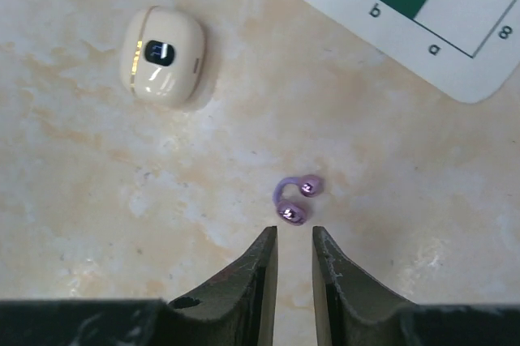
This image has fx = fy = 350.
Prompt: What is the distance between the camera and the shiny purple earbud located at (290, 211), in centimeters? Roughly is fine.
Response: roughly 20 centimeters

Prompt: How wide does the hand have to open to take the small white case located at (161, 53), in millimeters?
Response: roughly 44 millimeters

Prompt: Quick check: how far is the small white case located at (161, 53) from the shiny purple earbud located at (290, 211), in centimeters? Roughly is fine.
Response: roughly 11 centimeters

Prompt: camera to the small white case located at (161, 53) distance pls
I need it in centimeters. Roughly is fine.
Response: roughly 19 centimeters

